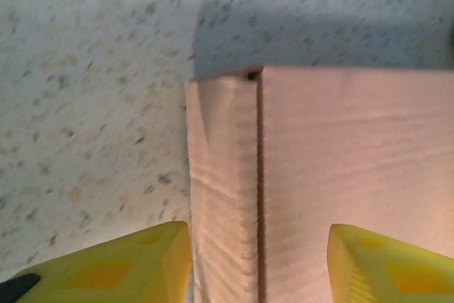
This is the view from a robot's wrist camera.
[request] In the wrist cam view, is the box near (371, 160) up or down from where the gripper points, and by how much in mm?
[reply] 3 up
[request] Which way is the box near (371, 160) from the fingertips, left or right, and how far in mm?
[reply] 39 right
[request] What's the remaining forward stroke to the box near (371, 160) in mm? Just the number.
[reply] 35
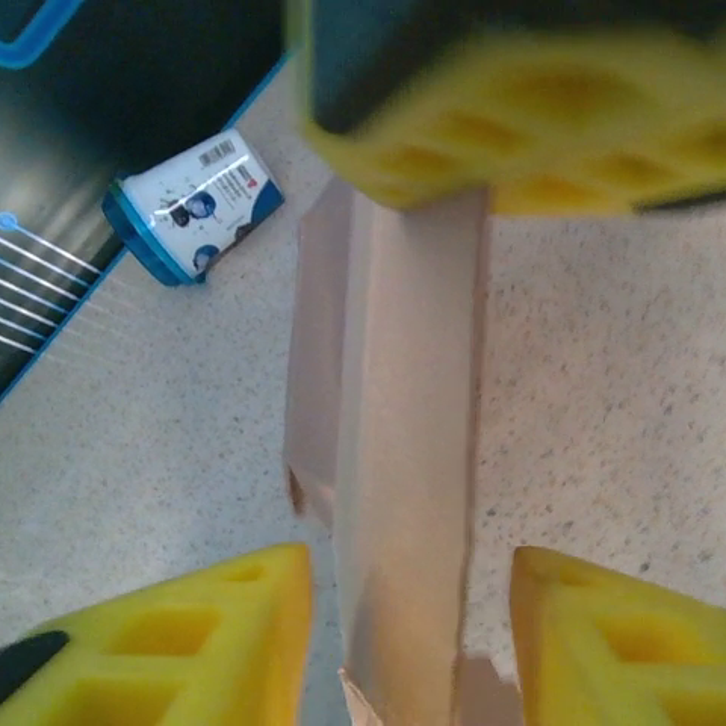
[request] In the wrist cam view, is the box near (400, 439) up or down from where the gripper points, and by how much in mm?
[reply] 26 up
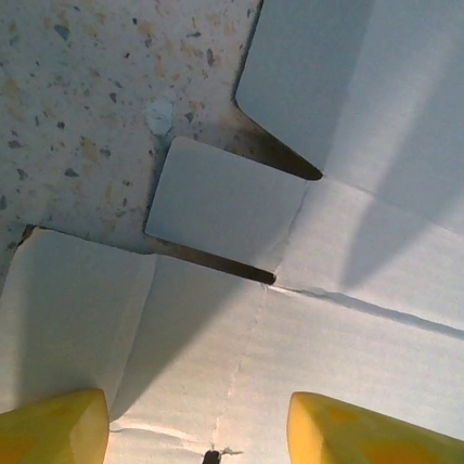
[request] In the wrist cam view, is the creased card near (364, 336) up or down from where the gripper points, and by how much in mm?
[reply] 1 up
